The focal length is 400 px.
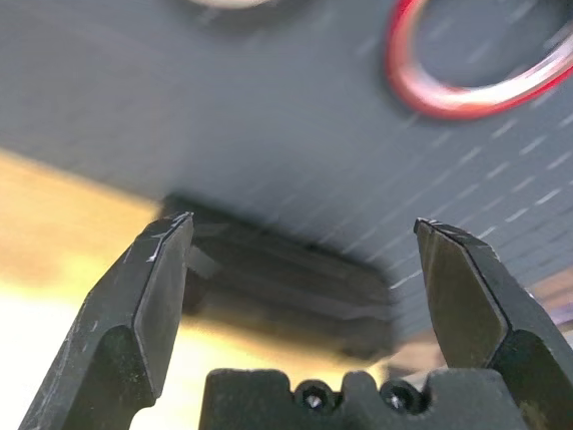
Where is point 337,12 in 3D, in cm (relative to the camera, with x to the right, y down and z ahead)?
(2.3, -9.4, 18.3)

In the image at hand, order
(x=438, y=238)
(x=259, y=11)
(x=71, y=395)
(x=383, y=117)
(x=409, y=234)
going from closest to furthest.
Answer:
(x=71, y=395) → (x=438, y=238) → (x=259, y=11) → (x=383, y=117) → (x=409, y=234)

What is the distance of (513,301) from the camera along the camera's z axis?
0.271 ft

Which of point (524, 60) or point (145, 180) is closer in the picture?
point (524, 60)

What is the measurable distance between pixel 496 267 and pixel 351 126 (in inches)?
6.05

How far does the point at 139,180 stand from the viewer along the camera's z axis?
0.890 ft

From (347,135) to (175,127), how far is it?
10.3 centimetres

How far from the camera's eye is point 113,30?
0.191 meters

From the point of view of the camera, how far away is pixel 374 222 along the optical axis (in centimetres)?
29.6

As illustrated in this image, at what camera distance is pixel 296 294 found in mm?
295

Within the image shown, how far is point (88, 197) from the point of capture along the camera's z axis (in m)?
0.282

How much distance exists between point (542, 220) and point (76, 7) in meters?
0.317

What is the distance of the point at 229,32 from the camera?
0.625ft

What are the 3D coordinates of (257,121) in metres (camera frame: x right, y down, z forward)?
(-0.017, -0.055, 0.231)

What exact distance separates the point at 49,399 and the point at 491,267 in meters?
0.091

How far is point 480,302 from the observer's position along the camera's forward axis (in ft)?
0.285

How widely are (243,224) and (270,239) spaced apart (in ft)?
0.082

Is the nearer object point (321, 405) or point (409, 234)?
point (321, 405)

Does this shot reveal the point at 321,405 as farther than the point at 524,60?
No

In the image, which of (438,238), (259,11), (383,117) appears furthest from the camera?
(383,117)

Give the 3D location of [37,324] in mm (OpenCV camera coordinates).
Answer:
(-147, 64, 229)

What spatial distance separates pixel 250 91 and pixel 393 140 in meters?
0.089

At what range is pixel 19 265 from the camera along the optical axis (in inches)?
9.52
